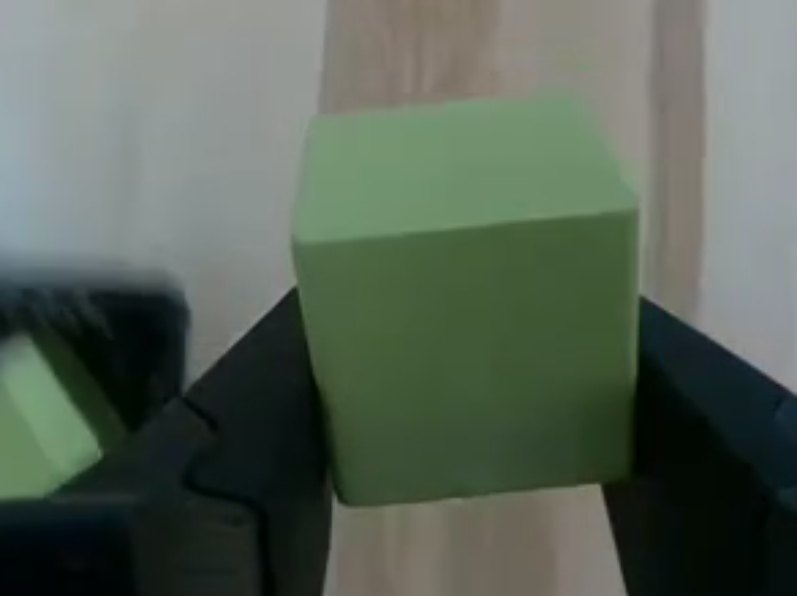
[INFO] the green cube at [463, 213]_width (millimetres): 31
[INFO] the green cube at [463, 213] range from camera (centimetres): 8
